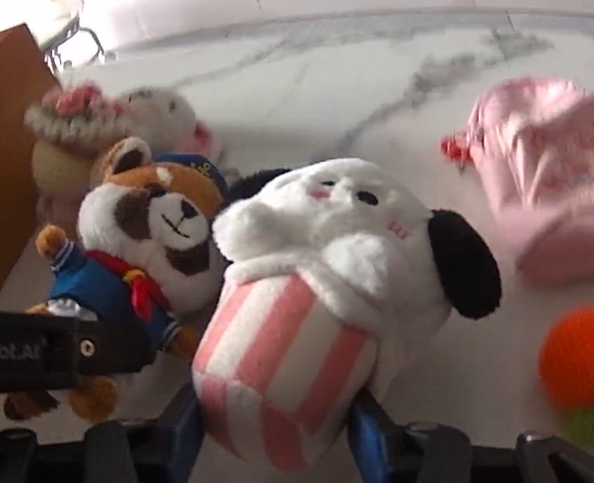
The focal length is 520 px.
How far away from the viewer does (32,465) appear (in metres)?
0.077

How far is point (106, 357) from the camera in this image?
0.554 feet

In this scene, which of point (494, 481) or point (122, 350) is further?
point (122, 350)

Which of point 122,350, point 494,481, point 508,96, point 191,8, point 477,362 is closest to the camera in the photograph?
point 494,481

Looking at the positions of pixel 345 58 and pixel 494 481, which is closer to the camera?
pixel 494 481

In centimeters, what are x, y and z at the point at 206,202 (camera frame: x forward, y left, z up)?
(21.9, 3.8, 1.7)

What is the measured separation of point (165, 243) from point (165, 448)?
112mm

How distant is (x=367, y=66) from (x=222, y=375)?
0.319 metres

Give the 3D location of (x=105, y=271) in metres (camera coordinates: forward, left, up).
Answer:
(0.188, 0.071, -0.011)

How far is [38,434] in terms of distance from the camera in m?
0.222

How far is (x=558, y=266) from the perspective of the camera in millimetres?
212

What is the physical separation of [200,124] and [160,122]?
0.040m

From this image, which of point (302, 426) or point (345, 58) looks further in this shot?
point (345, 58)

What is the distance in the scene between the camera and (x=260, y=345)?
0.403ft

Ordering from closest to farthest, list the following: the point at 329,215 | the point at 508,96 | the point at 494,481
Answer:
the point at 494,481 < the point at 329,215 < the point at 508,96

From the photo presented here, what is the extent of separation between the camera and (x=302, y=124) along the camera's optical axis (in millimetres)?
347

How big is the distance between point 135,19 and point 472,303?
1.638 m

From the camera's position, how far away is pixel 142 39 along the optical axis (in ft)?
5.111

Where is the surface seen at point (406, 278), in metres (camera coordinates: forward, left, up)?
(0.133, -0.028, -0.009)

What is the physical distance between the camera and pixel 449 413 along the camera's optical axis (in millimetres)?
197

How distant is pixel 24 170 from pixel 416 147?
0.834 feet

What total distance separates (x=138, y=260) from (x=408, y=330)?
0.107 meters

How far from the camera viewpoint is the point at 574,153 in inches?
9.11
